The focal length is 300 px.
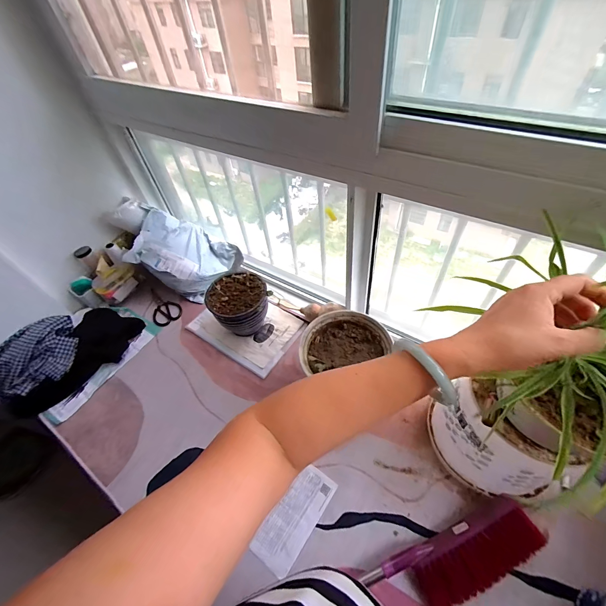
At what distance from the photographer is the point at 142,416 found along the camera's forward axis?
85.5 centimetres

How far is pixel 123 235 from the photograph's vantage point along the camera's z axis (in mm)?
1098

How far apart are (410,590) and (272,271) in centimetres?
93.5

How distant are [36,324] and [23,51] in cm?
71.7

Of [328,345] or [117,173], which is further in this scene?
[117,173]

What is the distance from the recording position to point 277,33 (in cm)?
63.4

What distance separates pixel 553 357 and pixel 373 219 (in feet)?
1.561

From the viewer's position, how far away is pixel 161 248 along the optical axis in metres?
1.002

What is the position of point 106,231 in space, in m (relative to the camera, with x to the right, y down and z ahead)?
(-0.724, -0.263, 1.110)

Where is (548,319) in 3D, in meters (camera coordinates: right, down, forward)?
(0.214, 0.014, 0.262)

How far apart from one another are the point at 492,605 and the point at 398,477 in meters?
0.243

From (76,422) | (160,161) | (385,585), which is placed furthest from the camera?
(160,161)

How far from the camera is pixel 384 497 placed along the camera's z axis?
0.676 meters

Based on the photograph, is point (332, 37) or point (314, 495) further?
point (314, 495)

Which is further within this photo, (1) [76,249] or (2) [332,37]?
(1) [76,249]

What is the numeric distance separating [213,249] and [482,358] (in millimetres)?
1017

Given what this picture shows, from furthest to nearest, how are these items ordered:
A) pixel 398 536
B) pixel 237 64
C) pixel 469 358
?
pixel 237 64, pixel 398 536, pixel 469 358

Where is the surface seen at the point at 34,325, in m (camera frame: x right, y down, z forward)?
(-0.839, 0.069, 0.941)

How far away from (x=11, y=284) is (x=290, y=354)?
26.97 inches

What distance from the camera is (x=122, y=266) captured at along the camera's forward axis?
1051 mm

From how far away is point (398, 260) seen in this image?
0.809 metres

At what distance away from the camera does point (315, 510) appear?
676 millimetres

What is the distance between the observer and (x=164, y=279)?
1.047 meters
